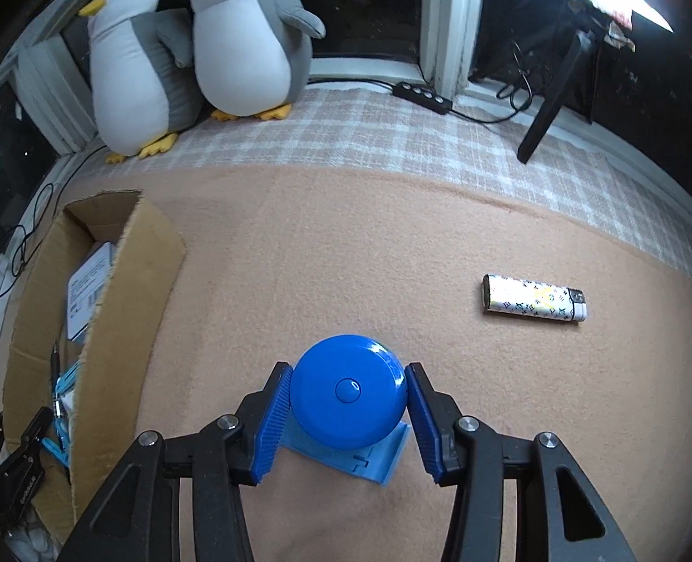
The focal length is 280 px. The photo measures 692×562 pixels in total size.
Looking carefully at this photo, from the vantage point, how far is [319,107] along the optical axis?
10.35 inches

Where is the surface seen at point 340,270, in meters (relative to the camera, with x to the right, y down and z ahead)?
(-0.003, -0.007, 0.173)

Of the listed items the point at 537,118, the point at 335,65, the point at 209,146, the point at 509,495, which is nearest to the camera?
the point at 509,495

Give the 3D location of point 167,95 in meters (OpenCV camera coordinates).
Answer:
(-0.206, -0.220, 0.222)

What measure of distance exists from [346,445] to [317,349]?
0.042 metres

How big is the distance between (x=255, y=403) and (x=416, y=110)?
29.5 cm

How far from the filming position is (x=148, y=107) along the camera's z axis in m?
0.219

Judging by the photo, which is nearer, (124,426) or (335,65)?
(124,426)

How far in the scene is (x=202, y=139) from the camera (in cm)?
26.1

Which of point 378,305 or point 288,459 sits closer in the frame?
point 288,459

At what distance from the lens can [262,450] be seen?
6.7cm

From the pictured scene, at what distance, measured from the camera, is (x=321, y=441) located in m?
0.101

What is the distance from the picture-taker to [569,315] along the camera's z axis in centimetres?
13.8

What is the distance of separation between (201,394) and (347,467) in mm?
96

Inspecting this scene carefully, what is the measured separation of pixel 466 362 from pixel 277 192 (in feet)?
0.581

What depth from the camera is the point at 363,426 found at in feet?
0.325

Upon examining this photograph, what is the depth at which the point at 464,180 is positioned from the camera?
202 mm

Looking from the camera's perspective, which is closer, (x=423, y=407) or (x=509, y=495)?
(x=423, y=407)

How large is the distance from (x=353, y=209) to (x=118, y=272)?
0.157 meters

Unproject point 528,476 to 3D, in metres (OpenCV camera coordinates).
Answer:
(0.054, 0.057, 0.054)

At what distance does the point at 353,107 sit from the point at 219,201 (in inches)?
6.60

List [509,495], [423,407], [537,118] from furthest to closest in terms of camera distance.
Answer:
[537,118] > [509,495] > [423,407]

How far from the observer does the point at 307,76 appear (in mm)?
245
